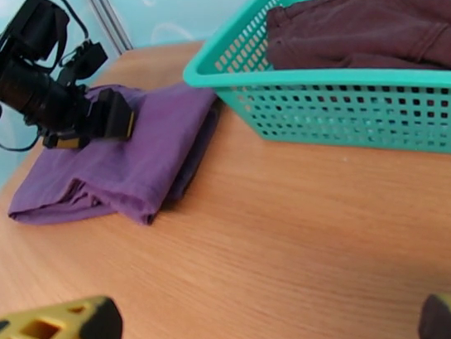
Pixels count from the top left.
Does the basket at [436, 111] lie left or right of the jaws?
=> Right.
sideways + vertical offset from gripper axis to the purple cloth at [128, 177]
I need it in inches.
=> 5.9 in left; 3.8 in down.
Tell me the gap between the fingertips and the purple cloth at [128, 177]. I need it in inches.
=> 11.5 in.
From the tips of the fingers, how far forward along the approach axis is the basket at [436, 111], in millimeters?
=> 159 mm.
